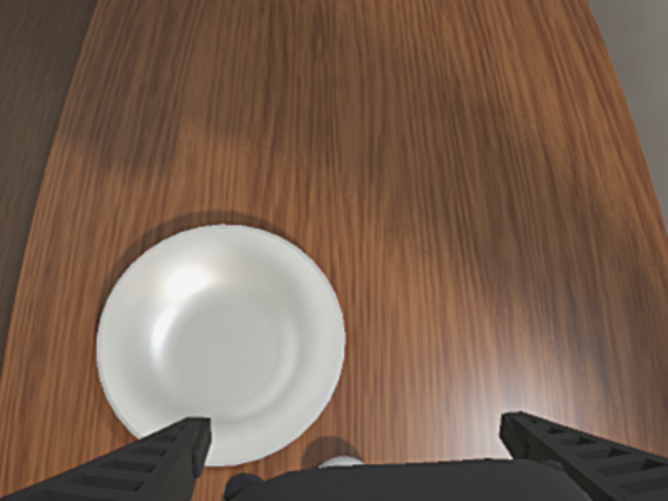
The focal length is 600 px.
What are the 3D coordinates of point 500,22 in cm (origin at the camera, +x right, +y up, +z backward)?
(18.0, 23.9, -58.9)

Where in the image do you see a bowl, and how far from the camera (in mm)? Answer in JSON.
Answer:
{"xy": [222, 339], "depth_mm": 449}

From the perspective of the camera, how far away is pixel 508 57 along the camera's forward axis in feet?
1.86

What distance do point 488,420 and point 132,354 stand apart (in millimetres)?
268

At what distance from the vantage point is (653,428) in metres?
0.41

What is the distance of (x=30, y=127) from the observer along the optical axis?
4.633 feet

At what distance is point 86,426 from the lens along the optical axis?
42.2 cm

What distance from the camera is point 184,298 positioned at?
459 mm

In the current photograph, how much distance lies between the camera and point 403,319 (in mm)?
458

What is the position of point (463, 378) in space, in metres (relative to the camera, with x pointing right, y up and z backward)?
(0.097, -0.097, -0.438)

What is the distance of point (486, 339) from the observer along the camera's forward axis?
45.0 cm

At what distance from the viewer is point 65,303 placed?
1.524 ft
